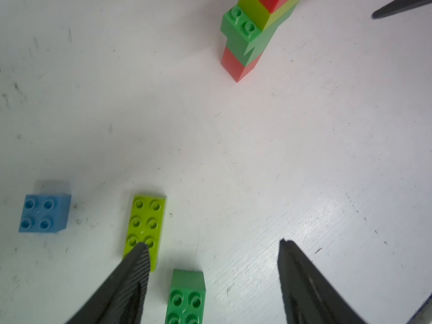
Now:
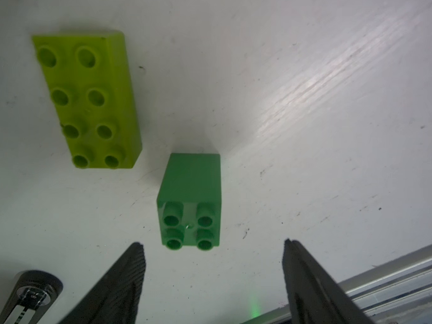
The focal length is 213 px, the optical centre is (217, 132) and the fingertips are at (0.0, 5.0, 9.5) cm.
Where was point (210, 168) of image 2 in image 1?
[198, 278]
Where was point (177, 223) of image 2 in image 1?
[179, 305]
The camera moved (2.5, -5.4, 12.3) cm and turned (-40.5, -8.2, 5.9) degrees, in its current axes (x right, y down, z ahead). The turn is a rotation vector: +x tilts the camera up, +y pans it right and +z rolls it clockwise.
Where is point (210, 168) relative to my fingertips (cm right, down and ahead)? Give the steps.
Match in image 1: (198, 278)
Lens distortion: small, but non-square pixels can throw off triangulation
Estimated depth: about 12.3 cm
Right of the camera = (x - centre x) * depth / focal length = (210 - 217) * 12.3 / 213 = -0.4 cm
Down from the camera = (y - centre y) * depth / focal length = (168 - 132) * 12.3 / 213 = 2.1 cm
Offset = (right, down, depth) - fingertips = (-0.4, 2.1, 12.3) - (0.0, 5.0, 9.5) = (-0.4, -2.9, 2.8) cm
Between the fingers? no
